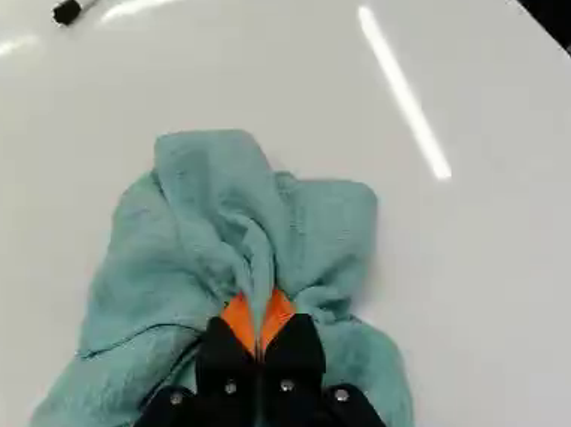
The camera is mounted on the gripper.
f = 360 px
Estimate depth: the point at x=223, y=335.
14.0 cm, roughly.
